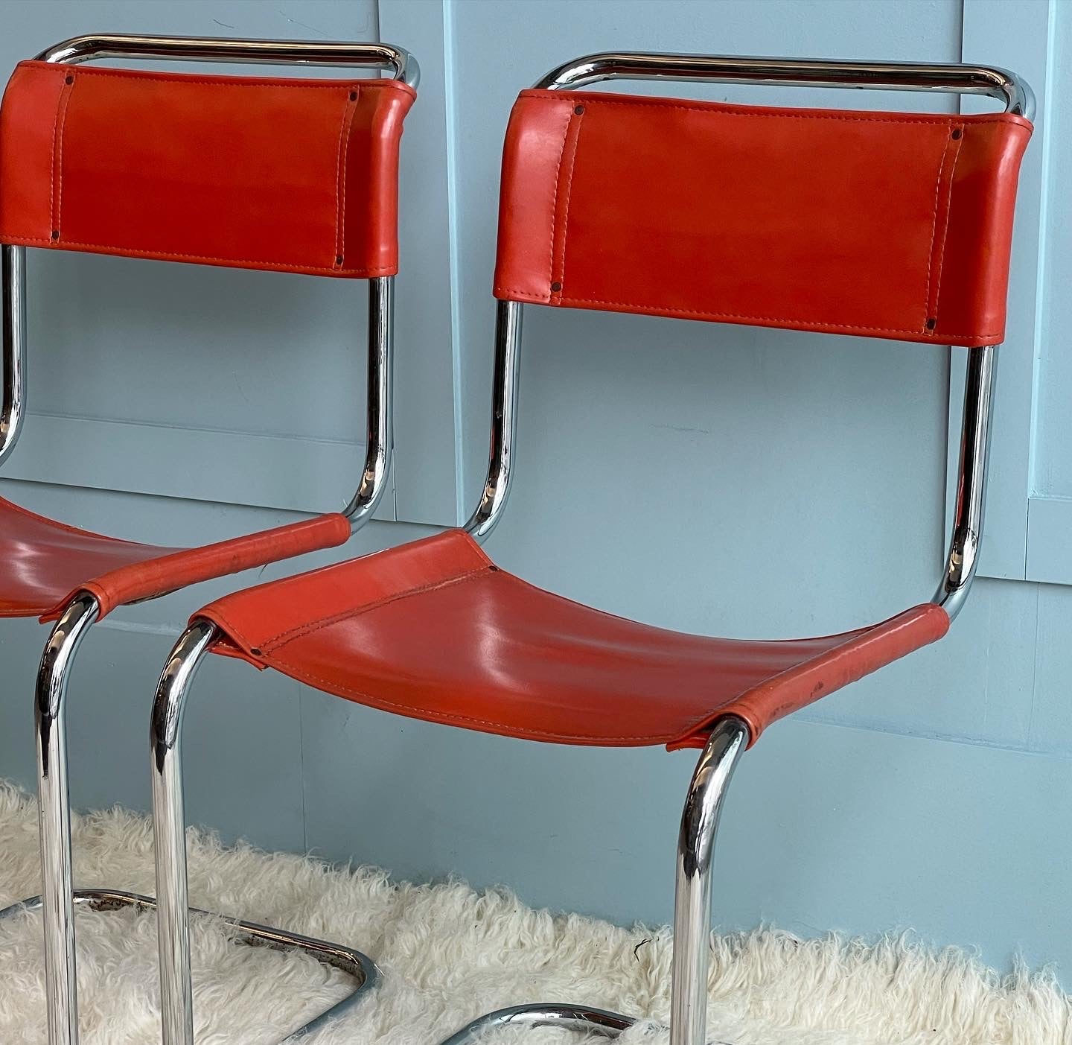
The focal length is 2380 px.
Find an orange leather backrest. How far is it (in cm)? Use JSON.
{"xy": [761, 214], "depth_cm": 212.8}
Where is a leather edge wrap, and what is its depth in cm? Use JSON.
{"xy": [207, 562], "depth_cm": 206.4}
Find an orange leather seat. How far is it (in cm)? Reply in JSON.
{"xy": [530, 653], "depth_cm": 200.6}
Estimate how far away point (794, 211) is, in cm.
211.6
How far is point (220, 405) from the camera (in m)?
2.642
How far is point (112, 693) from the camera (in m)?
2.781
